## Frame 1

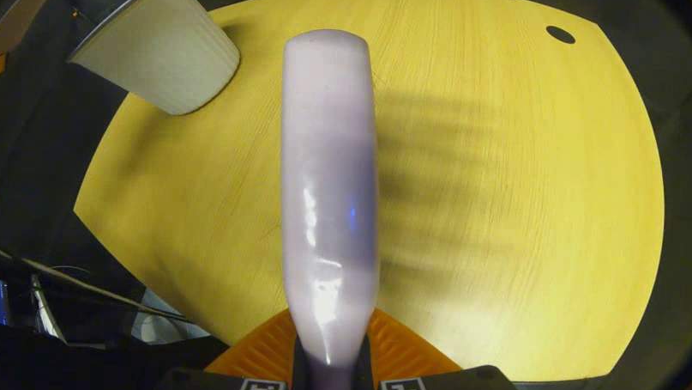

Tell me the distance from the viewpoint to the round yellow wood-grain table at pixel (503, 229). About 19.6 cm
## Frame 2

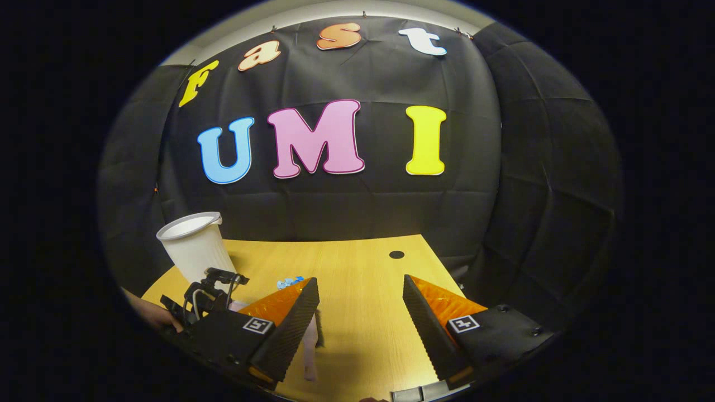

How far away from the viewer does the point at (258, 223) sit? About 70.0 cm
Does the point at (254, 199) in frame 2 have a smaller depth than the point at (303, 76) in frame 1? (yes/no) No
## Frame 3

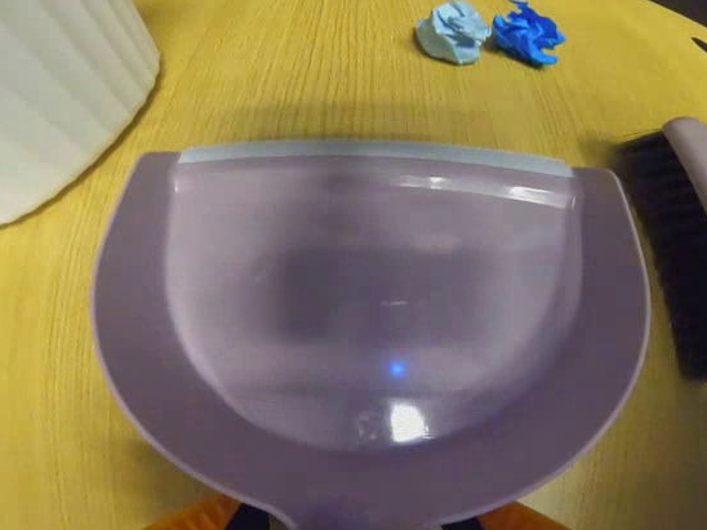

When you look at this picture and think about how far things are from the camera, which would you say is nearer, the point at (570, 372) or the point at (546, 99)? The point at (570, 372)
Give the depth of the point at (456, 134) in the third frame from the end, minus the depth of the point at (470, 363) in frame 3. 8.0 cm
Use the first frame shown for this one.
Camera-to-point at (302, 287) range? About 8.7 cm
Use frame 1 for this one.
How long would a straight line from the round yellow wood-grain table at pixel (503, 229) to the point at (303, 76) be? About 19.6 cm
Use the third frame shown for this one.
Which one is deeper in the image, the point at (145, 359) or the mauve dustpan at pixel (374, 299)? The mauve dustpan at pixel (374, 299)
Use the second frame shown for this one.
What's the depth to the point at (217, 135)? About 52.4 cm
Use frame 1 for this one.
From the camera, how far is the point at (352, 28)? About 29.1 cm
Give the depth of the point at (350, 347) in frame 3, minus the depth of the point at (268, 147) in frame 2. -42.8 cm
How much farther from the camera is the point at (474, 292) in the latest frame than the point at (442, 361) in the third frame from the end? 7.5 cm
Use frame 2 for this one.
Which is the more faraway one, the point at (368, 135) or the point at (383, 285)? The point at (368, 135)
